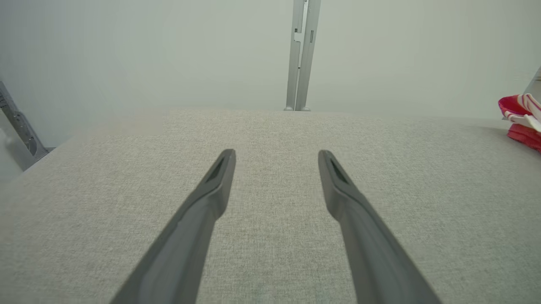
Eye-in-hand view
<question>Estimate the camera's range to the surface at (497, 217).</question>
<answer>22 cm</answer>
<question>Estimate the camera's range to the surface at (137, 20).</question>
<answer>59 cm</answer>
<question>Estimate the camera's range to the surface at (325, 72).</question>
<answer>71 cm</answer>
<question>Estimate the camera's range to the surface at (269, 147).</question>
<answer>32 cm</answer>
<question>Estimate the camera's range to the surface at (102, 229).</question>
<answer>20 cm</answer>
